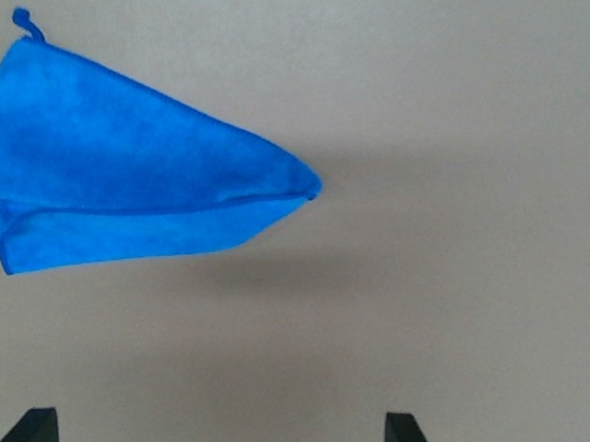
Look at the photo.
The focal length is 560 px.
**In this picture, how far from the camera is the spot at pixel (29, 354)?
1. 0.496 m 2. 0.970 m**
1

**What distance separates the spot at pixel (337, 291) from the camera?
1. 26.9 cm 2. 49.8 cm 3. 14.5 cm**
2

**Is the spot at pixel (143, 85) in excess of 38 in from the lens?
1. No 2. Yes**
1

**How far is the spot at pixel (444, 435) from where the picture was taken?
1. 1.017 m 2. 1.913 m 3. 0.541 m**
3

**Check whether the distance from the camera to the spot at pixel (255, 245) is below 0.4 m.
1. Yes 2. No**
2

